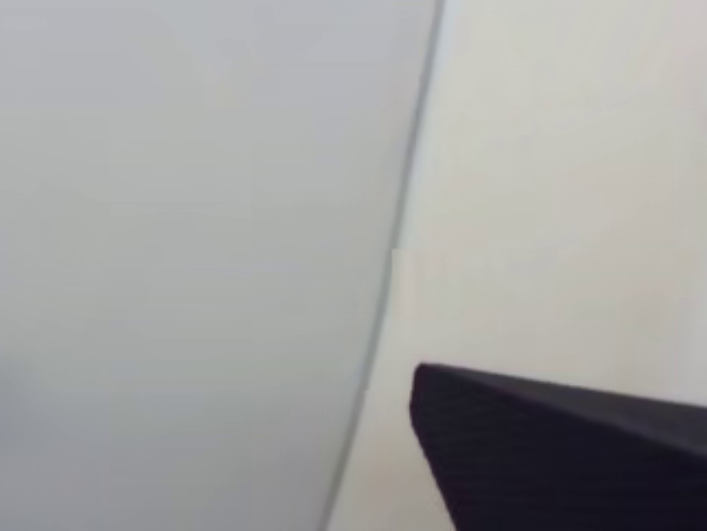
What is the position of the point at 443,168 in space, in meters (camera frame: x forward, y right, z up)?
(0.574, 0.070, 0.072)

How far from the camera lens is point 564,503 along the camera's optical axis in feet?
0.250

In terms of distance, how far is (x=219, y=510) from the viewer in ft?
1.797

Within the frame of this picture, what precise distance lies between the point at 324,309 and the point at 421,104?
0.161m

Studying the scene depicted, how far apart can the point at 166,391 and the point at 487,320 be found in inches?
13.49

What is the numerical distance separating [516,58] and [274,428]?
347 mm

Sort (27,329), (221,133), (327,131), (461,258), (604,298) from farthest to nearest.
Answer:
(604,298) → (461,258) → (327,131) → (221,133) → (27,329)

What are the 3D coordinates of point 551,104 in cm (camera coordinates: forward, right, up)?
(65.5, 18.2, 13.8)

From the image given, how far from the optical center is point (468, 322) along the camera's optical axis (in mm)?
681

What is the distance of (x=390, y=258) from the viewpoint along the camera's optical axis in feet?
1.870

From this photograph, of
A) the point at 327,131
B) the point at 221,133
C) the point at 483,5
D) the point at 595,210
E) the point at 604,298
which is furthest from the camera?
the point at 604,298

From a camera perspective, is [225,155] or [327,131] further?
[327,131]

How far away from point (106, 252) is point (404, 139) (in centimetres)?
23.2

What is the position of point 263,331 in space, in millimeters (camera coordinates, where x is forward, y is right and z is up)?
(505, -60, -44)

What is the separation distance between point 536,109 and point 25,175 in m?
0.447

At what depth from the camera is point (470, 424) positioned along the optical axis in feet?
0.310

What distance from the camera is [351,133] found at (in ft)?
1.621

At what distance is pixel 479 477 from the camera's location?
0.093m

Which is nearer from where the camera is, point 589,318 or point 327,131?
point 327,131

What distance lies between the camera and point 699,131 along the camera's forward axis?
3.137 ft

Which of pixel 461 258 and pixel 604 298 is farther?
pixel 604 298

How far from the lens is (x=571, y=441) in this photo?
75mm

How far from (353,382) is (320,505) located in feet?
0.408
